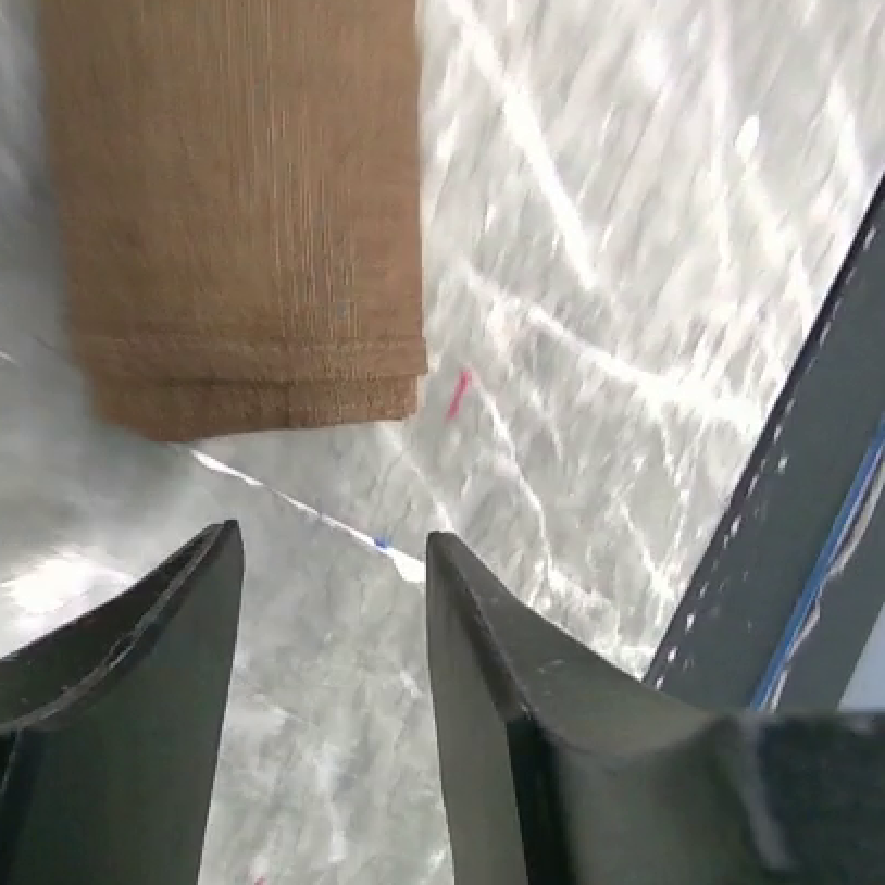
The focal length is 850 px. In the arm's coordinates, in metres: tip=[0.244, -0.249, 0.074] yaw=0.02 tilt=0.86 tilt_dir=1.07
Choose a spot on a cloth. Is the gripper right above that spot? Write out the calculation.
Cloth: at (233, 59)
Spot straight below the gripper: (209, 481)
Gap right in the picture: about -0.005 m, ignoring height (the point only appears right of the landing spot because of the viewpoint)
Gap up in the picture: about 0.087 m
Picture right, in the arm's axes = (cos(yaw), sin(yaw)) = (cos(0.02), sin(0.02)) = (1.000, 0.020)
Picture up, in the arm's axes = (-sin(yaw), cos(yaw)) = (-0.020, 1.000)
Move = gap right * picture right + gap up * picture up = -0.005 * (1.000, 0.020) + 0.087 * (-0.020, 1.000) = (-0.007, 0.087) m
Target = tip + move = (0.244, -0.249) + (-0.007, 0.087) = (0.237, -0.162) m
Distance to move = sqrt((-0.007)^2 + 0.087^2) = 0.087 m
Lined up (within 0.02 m)? 0.087 >= 0.02, so no
